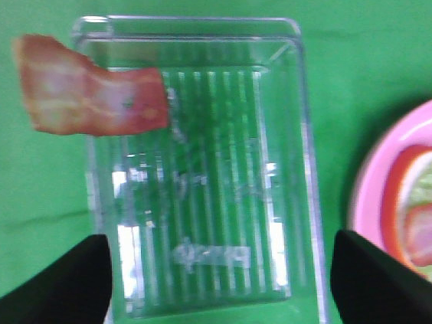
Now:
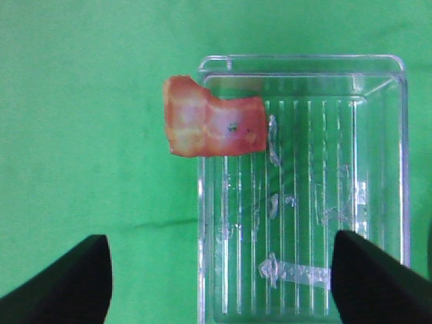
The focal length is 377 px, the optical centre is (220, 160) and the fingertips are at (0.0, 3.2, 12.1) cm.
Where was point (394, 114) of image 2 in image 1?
[295, 82]
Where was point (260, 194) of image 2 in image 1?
[167, 175]
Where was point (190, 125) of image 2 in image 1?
[61, 96]
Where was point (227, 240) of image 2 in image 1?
[133, 229]
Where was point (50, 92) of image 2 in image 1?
out of view
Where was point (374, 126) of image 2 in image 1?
[279, 96]
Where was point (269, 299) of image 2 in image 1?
[187, 286]
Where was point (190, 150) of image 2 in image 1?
[64, 126]
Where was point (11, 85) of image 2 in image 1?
out of view
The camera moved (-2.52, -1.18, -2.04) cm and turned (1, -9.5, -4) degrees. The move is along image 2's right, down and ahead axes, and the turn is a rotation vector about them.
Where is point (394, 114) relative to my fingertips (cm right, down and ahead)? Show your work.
Same point in image 1: (295, 82)
Lens distortion: small
Without the rotation = (295, 82) rotated by (-1, 9.5, 4) degrees = (368, 93)
Shift in x = 368 − 394 = -26 px
Pixels from centre = 368 − 220 = 148 px
Depth = (focal length × move right − pixels from centre × move ahead) / shift = (377 × (-2.52) − 148 × (-2.04)) / (-26) = (-950.04 − (-301.92)) / (-26) = -648.12 / (-26) = 24.9 cm
Right of the camera = (x − centre x) × depth / focal length = (394 − 220) × 24.9 / 377 = 11.5 cm
Down from the camera = (y − centre y) × depth / focal length = (114 − 160) × 24.9 / 377 = -3.0 cm
Offset = (right, down, depth) − fingertips = (11.5, -3.0, 24.9) − (0.0, 3.2, 12.1) = (11.5, -6.2, 12.8) cm
Is that point where the fingertips would close? no
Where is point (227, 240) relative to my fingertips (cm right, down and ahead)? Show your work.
Same point in image 1: (133, 229)
Lens distortion: small
Without the rotation = (133, 229) rotated by (-1, 9.5, 4) degrees = (192, 230)
Shift in x = 192 − 227 = -35 px
Pixels from centre = 192 − 220 = -28 px
Depth = (focal length × move right − pixels from centre × move ahead) / shift = (377 × (-2.52) − (-28) × (-2.04)) / (-35) = (-950.04 − 57.12) / (-35) = -1007.16 / (-35) = 28.8 cm
Right of the camera = (x − centre x) × depth / focal length = (227 − 220) × 28.8 / 377 = 0.5 cm
Down from the camera = (y − centre y) × depth / focal length = (240 − 160) × 28.8 / 377 = 6.1 cm
Offset = (right, down, depth) − fingertips = (0.5, 6.1, 28.8) − (0.0, 3.2, 12.1) = (0.5, 2.9, 16.7) cm
Is that point where the fingertips would close? no
